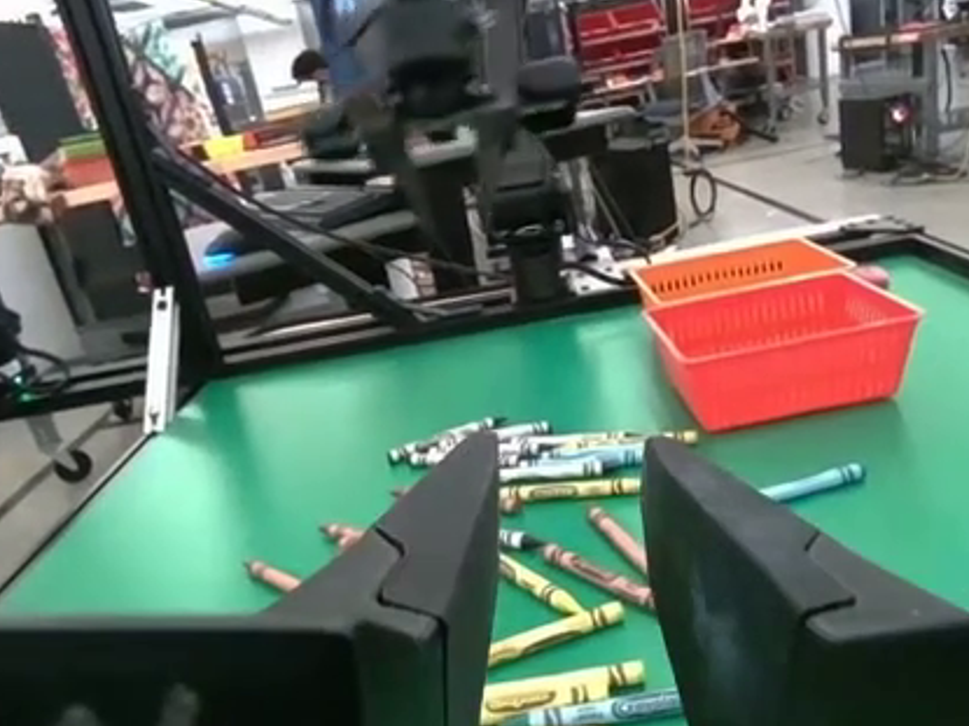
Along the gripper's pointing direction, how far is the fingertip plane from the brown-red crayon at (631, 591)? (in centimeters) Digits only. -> 20.9
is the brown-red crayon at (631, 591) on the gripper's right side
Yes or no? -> Yes.
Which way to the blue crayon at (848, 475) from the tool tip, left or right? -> right
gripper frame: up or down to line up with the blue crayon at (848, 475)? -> down
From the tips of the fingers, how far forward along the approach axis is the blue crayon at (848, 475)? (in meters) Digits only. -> 0.294
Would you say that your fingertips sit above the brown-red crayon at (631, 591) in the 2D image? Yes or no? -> Yes.
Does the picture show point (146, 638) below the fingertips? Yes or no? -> Yes.
